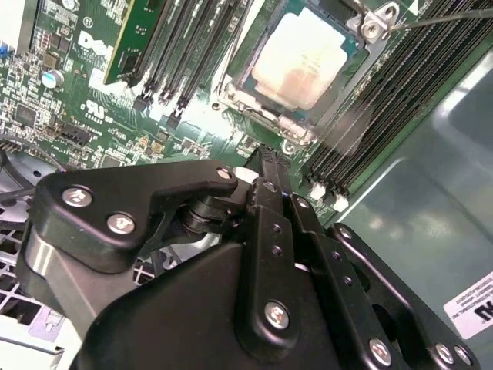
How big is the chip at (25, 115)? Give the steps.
Real size ~ 1.2 cm
Endpoints: (15, 113), (35, 118)
Apparent size = sqrt((35 - 15)**2 + (118 - 113)**2) = 21 px
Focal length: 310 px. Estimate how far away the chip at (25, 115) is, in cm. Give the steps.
Distance from the camera = focal length * real size / apparent size = 310 * 1.2 / 21 = 17.7 cm
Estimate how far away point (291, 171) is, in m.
0.22
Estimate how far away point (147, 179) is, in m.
0.09
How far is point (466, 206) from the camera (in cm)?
14.8
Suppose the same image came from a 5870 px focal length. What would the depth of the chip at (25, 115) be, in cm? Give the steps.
Distance from the camera = focal length * real size / apparent size = 5870 * 1.2 / 21 = 335.4 cm
